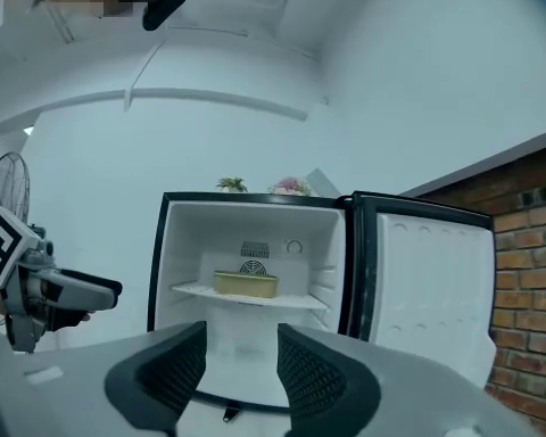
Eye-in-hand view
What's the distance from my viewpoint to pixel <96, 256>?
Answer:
0.564 m
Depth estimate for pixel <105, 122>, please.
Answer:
0.721 m
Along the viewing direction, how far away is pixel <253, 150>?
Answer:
0.971 m
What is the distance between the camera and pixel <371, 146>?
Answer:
0.821 m
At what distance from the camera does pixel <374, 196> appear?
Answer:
0.292 m
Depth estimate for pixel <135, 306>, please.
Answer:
0.582 m
